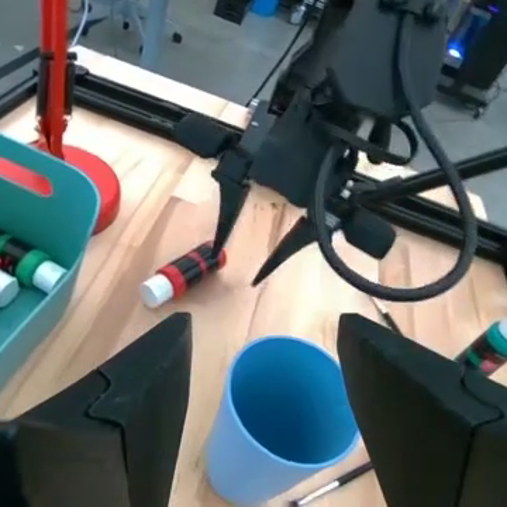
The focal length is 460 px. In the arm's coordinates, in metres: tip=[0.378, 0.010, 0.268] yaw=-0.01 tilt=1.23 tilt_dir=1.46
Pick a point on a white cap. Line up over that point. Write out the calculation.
White cap: at (157, 292)
Where the gripper would land: below the image
Offset right in the image ≈ -0.014 m
Offset up in the image ≈ 0.235 m
Image right, in the arm's axes = (cos(yaw), sin(yaw)) = (cos(-0.01), sin(-0.01)) = (1.000, -0.010)
Image up, in the arm's axes = (-sin(yaw), cos(yaw)) = (0.010, 1.000)
Move = offset right × image right + offset up × image up = -0.014 × (1.000, -0.010) + 0.235 × (0.010, 1.000) = (-0.012, 0.235) m
New position = tip + move = (0.378, 0.010) + (-0.012, 0.235) = (0.366, 0.245) m
Length of the move = √((-0.012)² + 0.235²) = 0.235 m
Already lined up (within 0.02 m)? 0.235 ≥ 0.02, so no
